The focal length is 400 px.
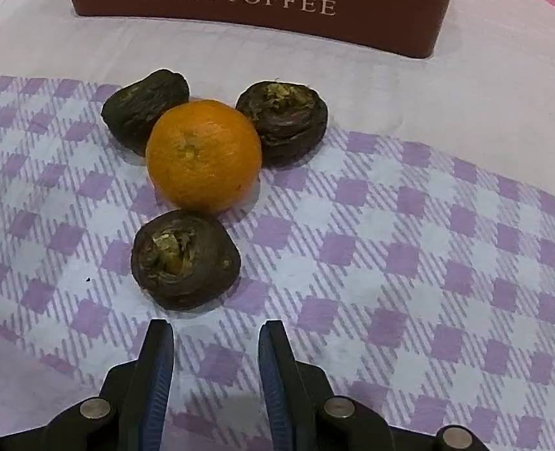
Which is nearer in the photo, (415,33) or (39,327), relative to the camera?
(39,327)

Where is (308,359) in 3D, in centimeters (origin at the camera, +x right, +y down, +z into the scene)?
(1.2, 4.6, 13.3)

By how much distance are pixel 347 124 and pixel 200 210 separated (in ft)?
0.276

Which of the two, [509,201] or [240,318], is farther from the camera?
[509,201]

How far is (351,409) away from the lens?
0.258 ft

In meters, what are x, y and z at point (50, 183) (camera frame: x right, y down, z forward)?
(-0.100, -0.019, 0.158)

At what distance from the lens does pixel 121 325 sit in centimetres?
13.4

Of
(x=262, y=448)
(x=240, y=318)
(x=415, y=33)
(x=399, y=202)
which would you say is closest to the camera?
(x=262, y=448)

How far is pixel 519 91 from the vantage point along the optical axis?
203 mm

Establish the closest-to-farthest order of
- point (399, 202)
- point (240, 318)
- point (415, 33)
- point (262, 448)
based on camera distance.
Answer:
point (262, 448)
point (240, 318)
point (399, 202)
point (415, 33)

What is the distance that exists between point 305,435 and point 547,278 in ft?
0.463

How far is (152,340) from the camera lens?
10.1 cm

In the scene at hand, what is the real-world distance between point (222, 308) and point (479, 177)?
5.12 inches

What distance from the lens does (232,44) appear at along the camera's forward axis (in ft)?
0.665

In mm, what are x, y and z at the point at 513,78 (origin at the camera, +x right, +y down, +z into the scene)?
(152, -91, 208)

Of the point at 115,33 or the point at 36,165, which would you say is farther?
the point at 115,33

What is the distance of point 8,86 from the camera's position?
18.7 cm

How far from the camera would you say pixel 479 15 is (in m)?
0.239

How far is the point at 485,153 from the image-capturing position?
178 mm

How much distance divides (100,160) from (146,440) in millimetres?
130

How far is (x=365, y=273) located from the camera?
14.8 cm

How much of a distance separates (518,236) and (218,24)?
193mm

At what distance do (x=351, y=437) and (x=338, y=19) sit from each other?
0.650 ft
